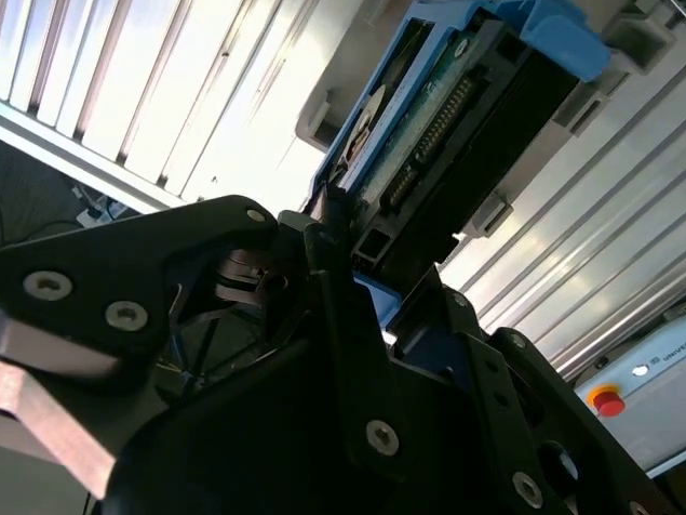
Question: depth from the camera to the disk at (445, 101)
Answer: Approximately 11.4 centimeters.

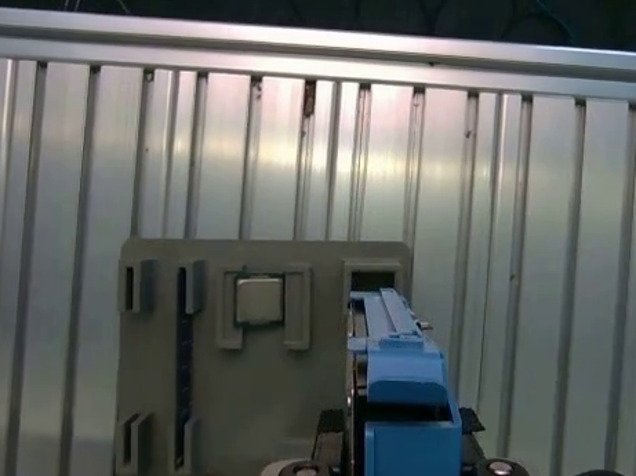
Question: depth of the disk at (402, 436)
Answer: Approximately 11.8 centimeters.

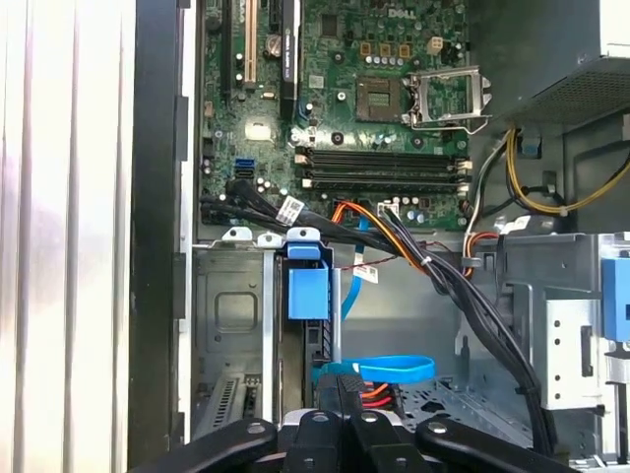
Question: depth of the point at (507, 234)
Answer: Approximately 29.9 centimeters.

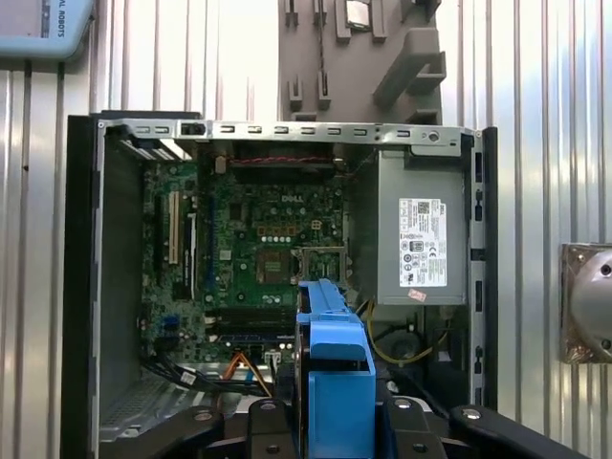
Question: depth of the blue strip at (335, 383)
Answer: Approximately 12.1 centimeters.

